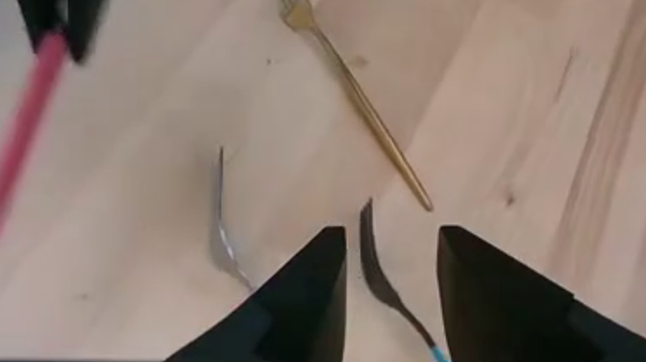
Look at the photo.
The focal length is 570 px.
[request] Okay, point 286,294 versus point 608,303: which one's closer to the camera?
1. point 286,294
2. point 608,303
[reply] 1
[request] Distance of the silver fork at 225,223 relative to point 380,181?
1. 0.023 m
2. 0.036 m
3. 0.056 m
4. 0.087 m
[reply] 4
[request] Tell me the distance from the viewpoint to the silver fork at 225,223.
1. 0.136 m
2. 0.297 m
3. 0.201 m
4. 0.438 m
[reply] 2
